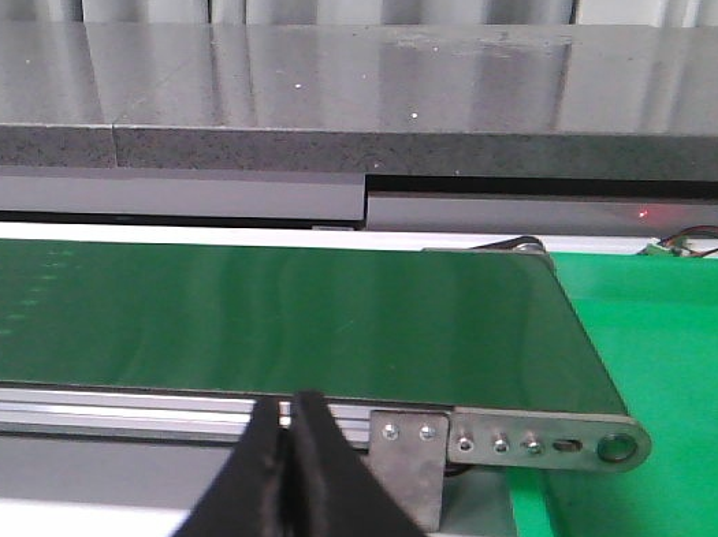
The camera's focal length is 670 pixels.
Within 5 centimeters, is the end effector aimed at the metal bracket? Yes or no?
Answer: No.
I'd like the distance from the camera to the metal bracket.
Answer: It's about 29.3 centimeters away.
